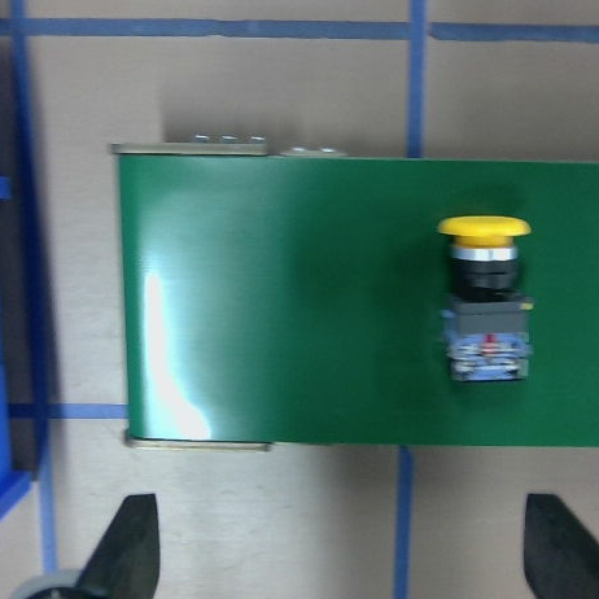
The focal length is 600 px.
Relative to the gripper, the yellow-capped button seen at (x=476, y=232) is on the right.
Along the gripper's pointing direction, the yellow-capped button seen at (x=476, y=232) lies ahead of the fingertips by 5.6 in.
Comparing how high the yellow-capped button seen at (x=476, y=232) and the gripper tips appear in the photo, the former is higher.
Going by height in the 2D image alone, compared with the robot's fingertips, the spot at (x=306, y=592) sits lower.
